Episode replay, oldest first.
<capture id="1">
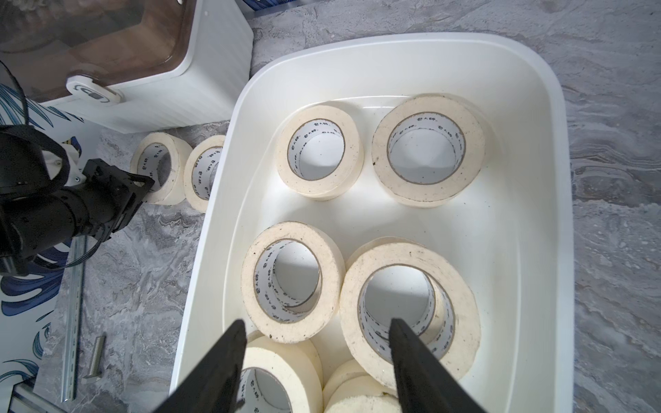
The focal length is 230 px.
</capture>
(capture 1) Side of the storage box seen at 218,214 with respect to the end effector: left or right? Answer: left
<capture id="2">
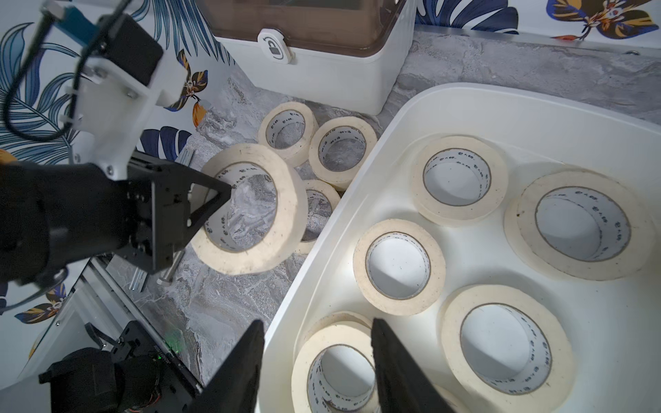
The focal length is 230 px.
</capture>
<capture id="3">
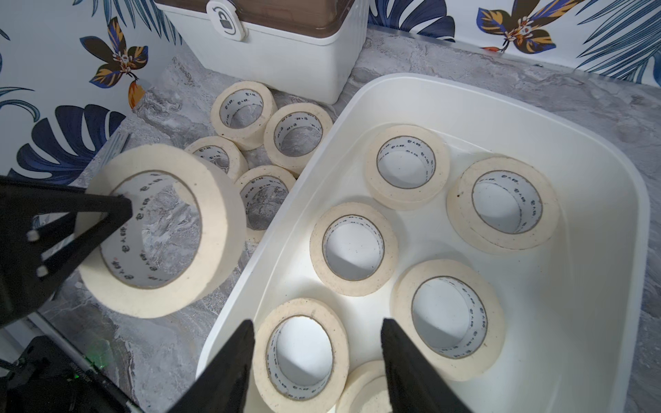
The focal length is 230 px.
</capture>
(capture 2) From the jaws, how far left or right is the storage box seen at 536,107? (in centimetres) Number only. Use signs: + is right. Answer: 25.3
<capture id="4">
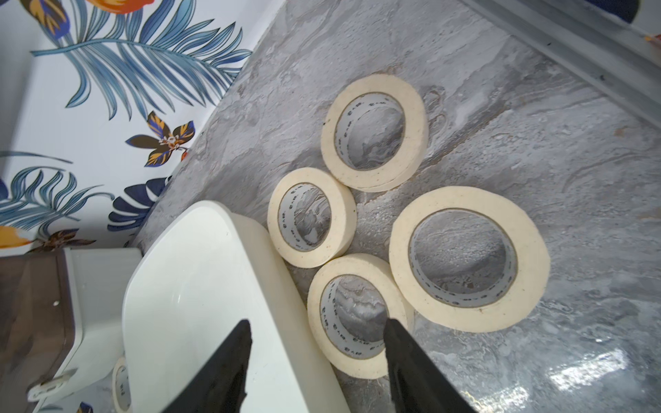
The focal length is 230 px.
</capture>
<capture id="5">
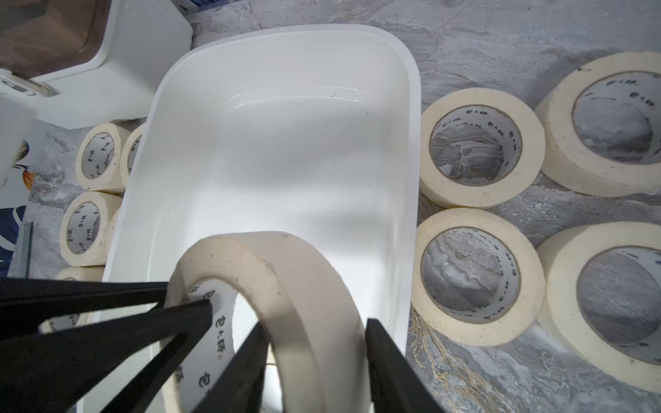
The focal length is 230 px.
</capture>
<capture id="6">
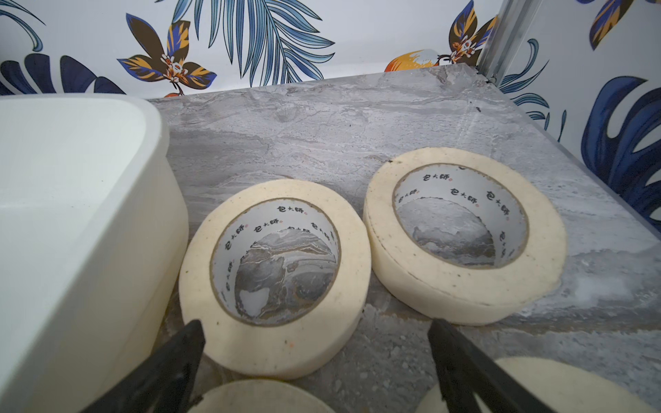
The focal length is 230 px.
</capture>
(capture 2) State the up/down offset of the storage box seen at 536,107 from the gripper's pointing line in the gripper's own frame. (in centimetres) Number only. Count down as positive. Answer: -5.9
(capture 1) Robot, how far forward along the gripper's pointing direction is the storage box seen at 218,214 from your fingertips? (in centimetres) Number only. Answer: 18.7
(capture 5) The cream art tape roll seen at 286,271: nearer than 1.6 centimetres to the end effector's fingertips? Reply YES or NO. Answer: NO
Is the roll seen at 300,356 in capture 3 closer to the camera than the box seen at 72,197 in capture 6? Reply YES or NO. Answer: NO
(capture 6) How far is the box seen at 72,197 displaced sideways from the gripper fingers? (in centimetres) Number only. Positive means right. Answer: -25.4
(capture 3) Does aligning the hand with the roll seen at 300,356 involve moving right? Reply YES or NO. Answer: NO
